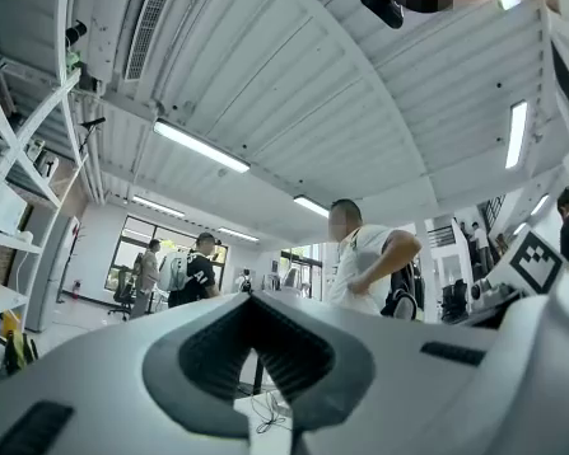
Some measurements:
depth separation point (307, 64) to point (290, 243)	4.16 m
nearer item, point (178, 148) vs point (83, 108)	point (83, 108)
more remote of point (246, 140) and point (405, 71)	point (246, 140)
